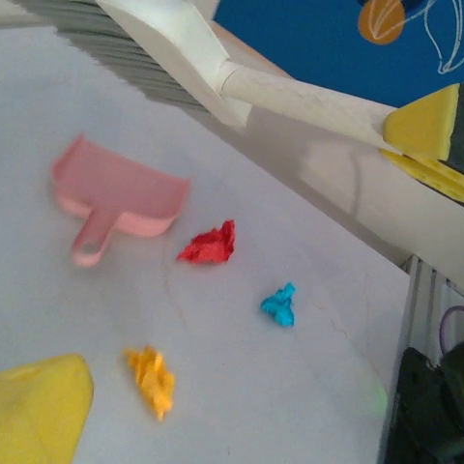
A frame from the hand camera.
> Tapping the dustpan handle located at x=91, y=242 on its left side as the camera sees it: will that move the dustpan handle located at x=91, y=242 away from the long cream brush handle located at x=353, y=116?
no
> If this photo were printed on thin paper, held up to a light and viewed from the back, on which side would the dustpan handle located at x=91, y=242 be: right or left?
right
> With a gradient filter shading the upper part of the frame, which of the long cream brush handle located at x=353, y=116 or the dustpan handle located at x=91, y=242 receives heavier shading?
the long cream brush handle
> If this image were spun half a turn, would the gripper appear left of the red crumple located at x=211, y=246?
yes
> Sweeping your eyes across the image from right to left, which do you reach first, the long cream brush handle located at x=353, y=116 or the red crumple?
the long cream brush handle
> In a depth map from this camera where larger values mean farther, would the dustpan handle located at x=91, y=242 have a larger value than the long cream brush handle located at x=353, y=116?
yes
